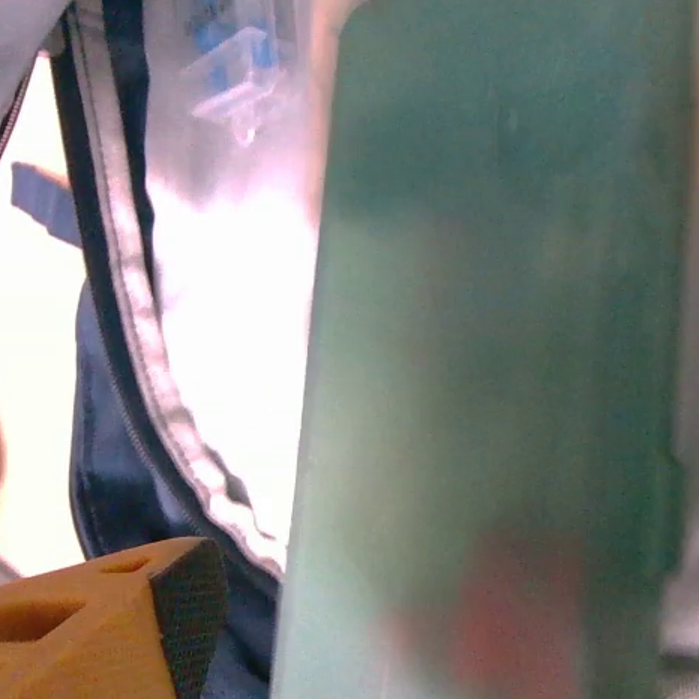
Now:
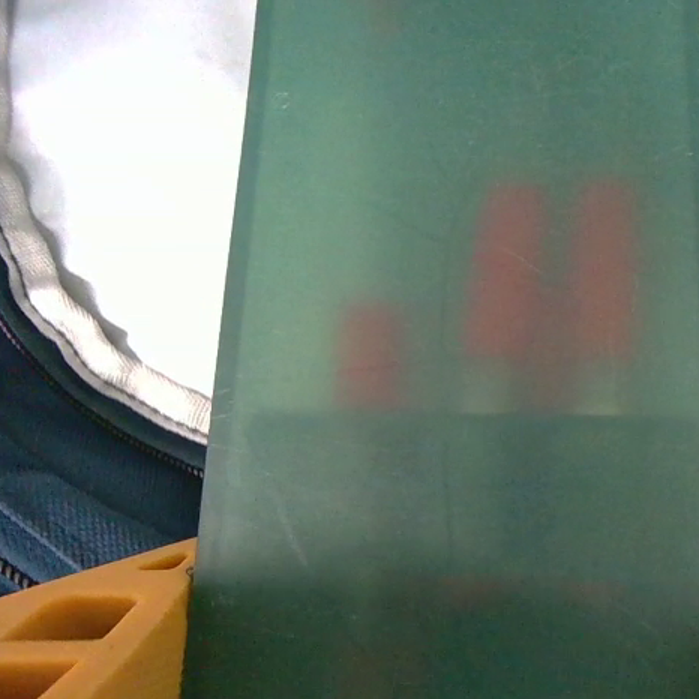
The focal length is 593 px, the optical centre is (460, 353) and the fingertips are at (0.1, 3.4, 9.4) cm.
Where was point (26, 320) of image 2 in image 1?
[211, 523]
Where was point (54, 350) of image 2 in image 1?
[230, 540]
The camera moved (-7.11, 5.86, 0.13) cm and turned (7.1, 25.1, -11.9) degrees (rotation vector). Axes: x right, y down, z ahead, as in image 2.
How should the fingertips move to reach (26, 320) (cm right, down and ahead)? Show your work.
Match in image 1: (211, 523)
Lens distortion: small
Corrected for the turn = (211, 523) rotated by (-7.1, -25.1, 11.9) degrees = (-284, 578)
Disparity in x = -284 − 26 = -310 px
Pixels from centre = -284 − 460 = -744 px
Depth = (focal length × move right − pixels from centre × move ahead) / disparity = (593 × (-7.11) − (-744) × 0.13) / (-310) = (-4216.23 − (-96.72)) / (-310) = -4119.51 / (-310) = 13.3 cm
Right of the camera ≈ -9.9 cm
Down from the camera ≈ -0.8 cm
Offset = (right, down, depth) − fingertips = (-9.9, -0.8, 13.3) − (0.1, 3.4, 9.4) = (-10.0, -4.2, 3.9) cm
Between the fingers? no
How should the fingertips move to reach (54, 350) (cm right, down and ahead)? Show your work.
Match in image 1: (230, 540)
Lens distortion: small
Corrected for the turn = (230, 540) rotated by (-7.1, -25.1, 11.9) degrees = (-255, 605)
Disparity in x = -255 − 54 = -309 px
Pixels from centre = -255 − 460 = -715 px
Depth = (focal length × move right − pixels from centre × move ahead) / disparity = (593 × (-7.11) − (-715) × 0.13) / (-309) = (-4216.23 − (-92.95)) / (-309) = -4123.28 / (-309) = 13.3 cm
Right of the camera = (x − centre x) × depth / focal length = (54 − 460) × 13.3 / 593 = -9.1 cm
Down from the camera = (y − centre y) × depth / focal length = (350 − 353) × 13.3 / 593 = -0.1 cm
Offset = (right, down, depth) − fingertips = (-9.1, -0.1, 13.3) − (0.1, 3.4, 9.4) = (-9.2, -3.5, 3.9) cm
Between the fingers? no
